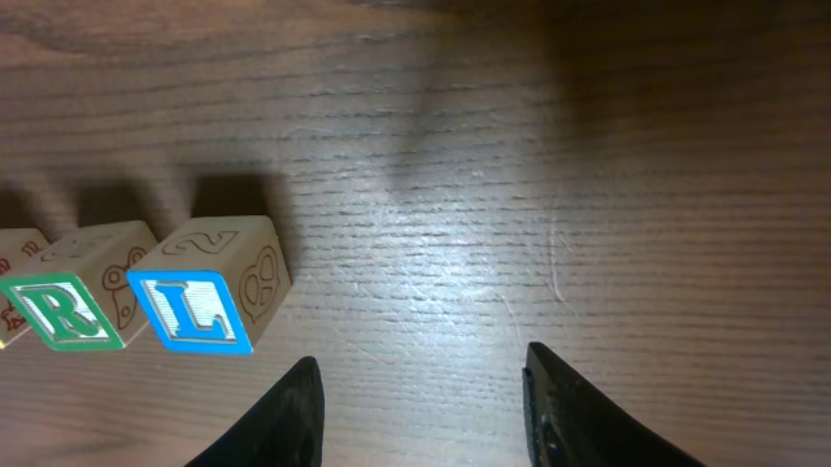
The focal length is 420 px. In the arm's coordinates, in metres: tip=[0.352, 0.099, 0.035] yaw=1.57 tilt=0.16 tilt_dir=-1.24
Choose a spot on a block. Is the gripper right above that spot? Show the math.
Block: pixel (209, 280)
Where the gripper would land: (433, 275)
Offset right in the image ≈ -0.055 m
Offset up in the image ≈ 0.013 m
Image right, in the arm's axes = (cos(yaw), sin(yaw)) = (cos(1.57), sin(1.57)) = (0.001, 1.000)
Image up, in the arm's axes = (-sin(yaw), cos(yaw)) = (-1.000, 0.001)
Move = offset right * image right + offset up * image up = -0.055 * (0.001, 1.000) + 0.013 * (-1.000, 0.001) = (-0.013, -0.055) m
Target = tip + move = (0.352, 0.099) + (-0.013, -0.055) = (0.339, 0.044) m
Length of the move = sqrt((-0.013)^2 + (-0.055)^2) = 0.057 m
Lined up (within 0.02 m)? 0.057 >= 0.02, so no
